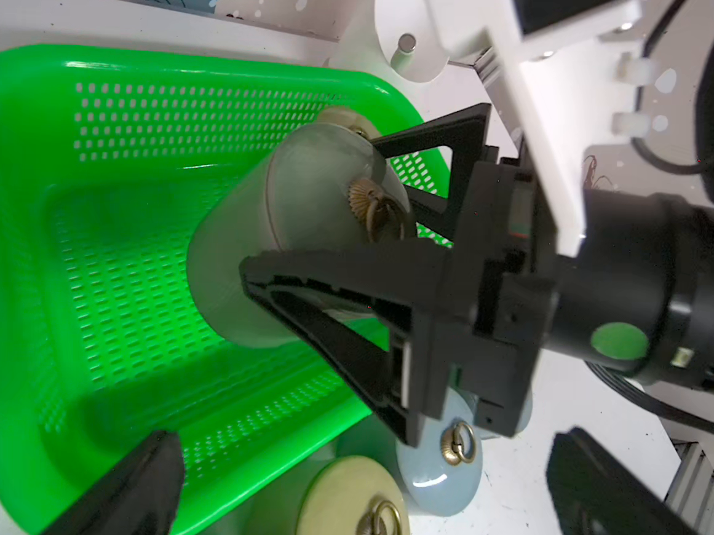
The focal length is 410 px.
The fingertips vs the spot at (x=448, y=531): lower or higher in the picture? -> higher
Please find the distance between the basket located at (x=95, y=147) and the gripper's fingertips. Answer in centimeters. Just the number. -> 30
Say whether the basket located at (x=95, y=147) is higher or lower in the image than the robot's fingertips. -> higher
